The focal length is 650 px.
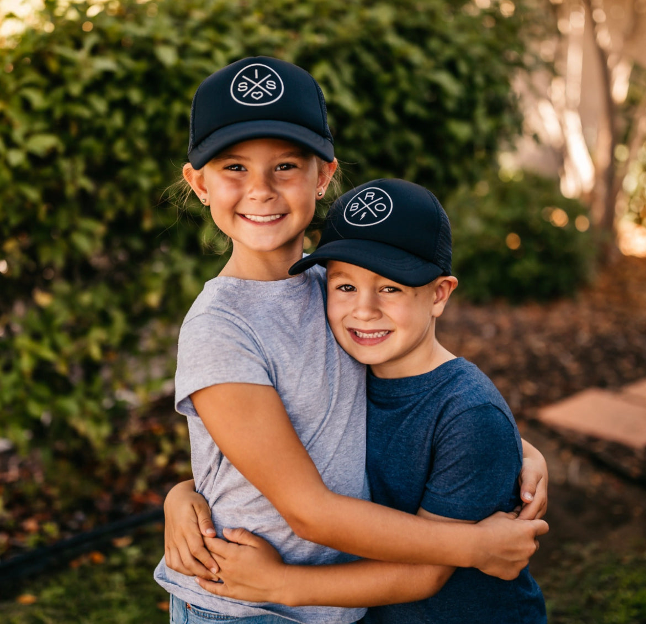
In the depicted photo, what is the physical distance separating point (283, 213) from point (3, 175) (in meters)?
1.71

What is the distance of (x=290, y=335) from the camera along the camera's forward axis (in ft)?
4.75

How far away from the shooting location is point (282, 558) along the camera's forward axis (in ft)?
4.88

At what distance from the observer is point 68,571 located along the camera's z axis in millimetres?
2975

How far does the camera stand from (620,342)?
19.5ft

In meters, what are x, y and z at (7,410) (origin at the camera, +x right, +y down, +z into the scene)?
(-1.48, 0.46, 3.05)

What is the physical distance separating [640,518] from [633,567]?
0.50 metres

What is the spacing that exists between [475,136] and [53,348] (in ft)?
8.58

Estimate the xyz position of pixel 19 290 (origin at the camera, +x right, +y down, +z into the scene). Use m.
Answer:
(-1.51, -0.10, 3.22)

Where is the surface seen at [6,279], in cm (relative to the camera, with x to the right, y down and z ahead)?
(-153, -16, 314)

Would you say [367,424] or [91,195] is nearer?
[367,424]

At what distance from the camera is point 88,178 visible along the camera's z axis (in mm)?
3012

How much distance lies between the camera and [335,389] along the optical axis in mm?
1511

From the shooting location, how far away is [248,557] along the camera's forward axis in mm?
1406

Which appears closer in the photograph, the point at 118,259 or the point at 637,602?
the point at 637,602

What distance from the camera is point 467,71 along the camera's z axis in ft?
11.9

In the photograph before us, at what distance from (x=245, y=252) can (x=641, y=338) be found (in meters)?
5.49

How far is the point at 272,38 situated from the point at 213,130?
1838 millimetres

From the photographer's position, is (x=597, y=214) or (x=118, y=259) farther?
(x=597, y=214)

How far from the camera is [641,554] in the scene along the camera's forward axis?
3.10 meters

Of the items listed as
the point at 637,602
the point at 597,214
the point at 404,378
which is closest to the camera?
the point at 404,378

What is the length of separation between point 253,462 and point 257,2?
2686 mm

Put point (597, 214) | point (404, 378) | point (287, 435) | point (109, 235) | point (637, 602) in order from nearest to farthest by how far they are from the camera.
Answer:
1. point (287, 435)
2. point (404, 378)
3. point (637, 602)
4. point (109, 235)
5. point (597, 214)
